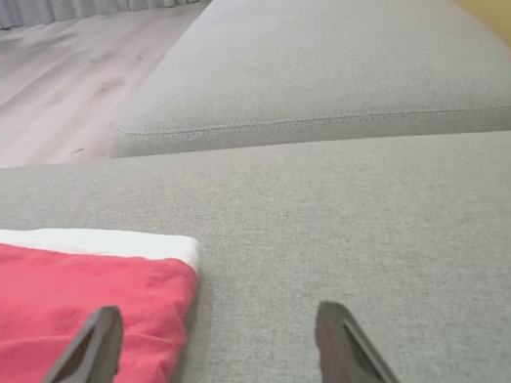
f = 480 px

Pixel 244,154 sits 43.1 centimeters from the camera.
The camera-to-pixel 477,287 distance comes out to 24.2 centimeters.
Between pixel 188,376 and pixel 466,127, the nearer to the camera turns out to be pixel 188,376.
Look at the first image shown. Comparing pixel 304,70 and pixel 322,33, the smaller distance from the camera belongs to pixel 304,70.
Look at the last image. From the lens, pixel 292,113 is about 60.4 centimeters away.
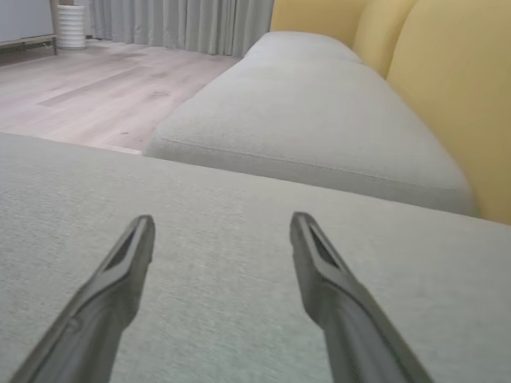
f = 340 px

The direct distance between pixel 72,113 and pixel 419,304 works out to 169.4 centimeters.
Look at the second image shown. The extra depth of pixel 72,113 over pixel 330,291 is 146.2 centimeters.
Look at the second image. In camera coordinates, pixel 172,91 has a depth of 210.6 centimeters.
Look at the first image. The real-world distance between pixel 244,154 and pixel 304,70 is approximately 27.1 centimeters.
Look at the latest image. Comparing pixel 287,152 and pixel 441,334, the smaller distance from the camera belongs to pixel 441,334.
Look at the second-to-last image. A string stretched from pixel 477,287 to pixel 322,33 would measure 61.5 centimeters.
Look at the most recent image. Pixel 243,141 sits 56.6 centimeters from the camera.
